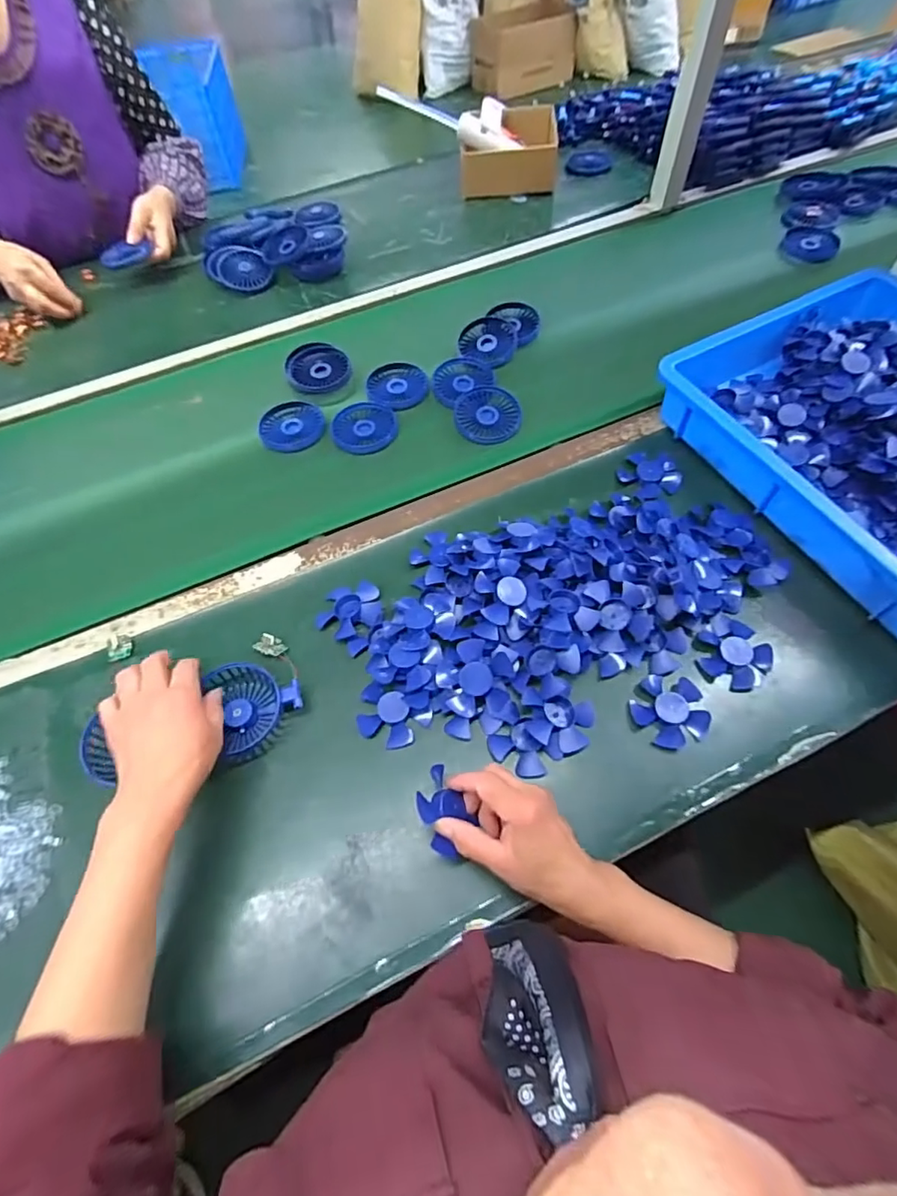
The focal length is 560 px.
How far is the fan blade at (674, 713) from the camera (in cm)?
53.3
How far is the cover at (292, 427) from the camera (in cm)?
75.5
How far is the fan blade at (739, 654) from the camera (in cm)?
56.0
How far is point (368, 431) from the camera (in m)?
0.74
